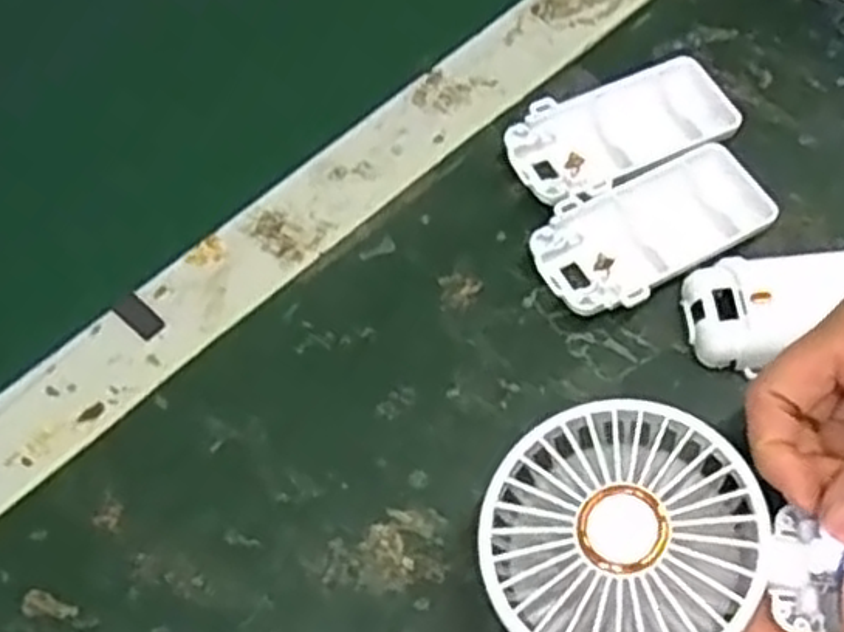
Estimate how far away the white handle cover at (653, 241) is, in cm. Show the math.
Edge pixels: (545, 285), (757, 182)
True size ≈ 9.4 cm
Size in pixels = √((757 − 545)² + (285 − 182)²) = 236 px
Focal length ≈ 980 px
Distance from the camera = focal length × true size / size in pixels = 980 × 9.4 / 236 = 39.0 cm
